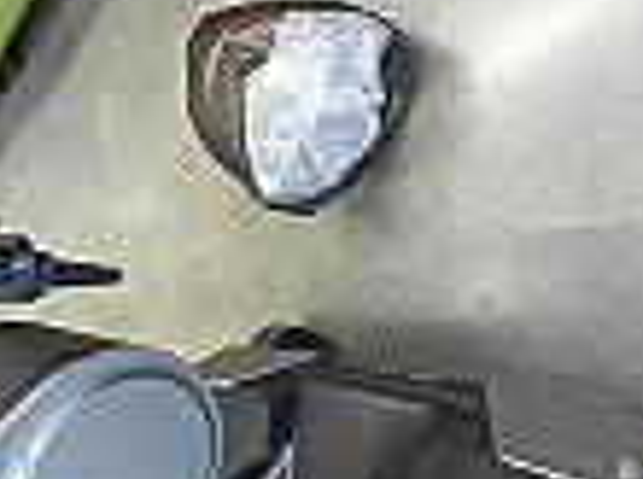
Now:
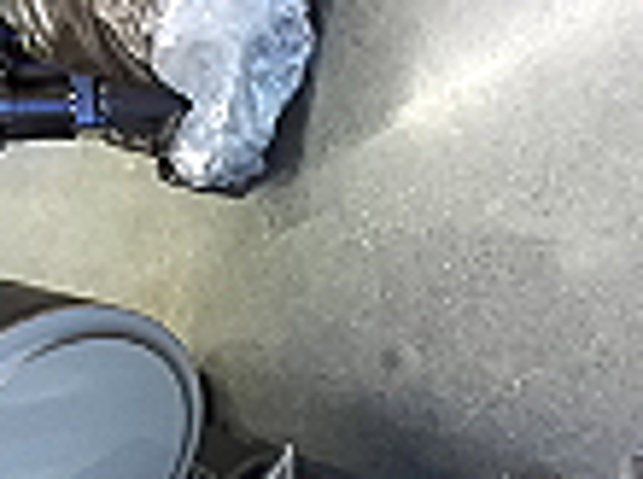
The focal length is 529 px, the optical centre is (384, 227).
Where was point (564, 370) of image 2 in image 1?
[613, 293]
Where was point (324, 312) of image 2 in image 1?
[428, 275]
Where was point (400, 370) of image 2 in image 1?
[493, 309]
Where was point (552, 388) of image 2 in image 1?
[606, 305]
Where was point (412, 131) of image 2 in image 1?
[494, 143]
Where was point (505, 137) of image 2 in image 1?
[564, 145]
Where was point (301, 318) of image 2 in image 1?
[407, 281]
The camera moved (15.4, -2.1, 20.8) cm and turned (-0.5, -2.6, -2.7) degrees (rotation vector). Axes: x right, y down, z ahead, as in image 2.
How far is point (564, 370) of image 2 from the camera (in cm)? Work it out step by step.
Match in image 1: (613, 293)
Lens distortion: small
Without the rotation = (613, 293) rotated by (0.5, 2.6, 2.7) degrees = (638, 301)
Shift in x = 638 - 564 = 74 px
Pixels from centre = 638 - 384 = 254 px
Depth = (focal length · move right - pixels from centre · move ahead) / shift = (529 · 15.4 - 254 · 20.8) / 74 = (8146.6 - 5283.2) / 74 = 2863.4 / 74 = 38.7 cm
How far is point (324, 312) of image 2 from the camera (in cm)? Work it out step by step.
Match in image 1: (428, 275)
Lens distortion: small
Without the rotation = (428, 275) rotated by (0.5, 2.6, 2.7) degrees = (450, 273)
Shift in x = 450 - 324 = 126 px
Pixels from centre = 450 - 384 = 66 px
Depth = (focal length · move right - pixels from centre · move ahead) / shift = (529 · 15.4 - 66 · 20.8) / 126 = (8146.6 - 1372.8) / 126 = 6773.8 / 126 = 53.8 cm
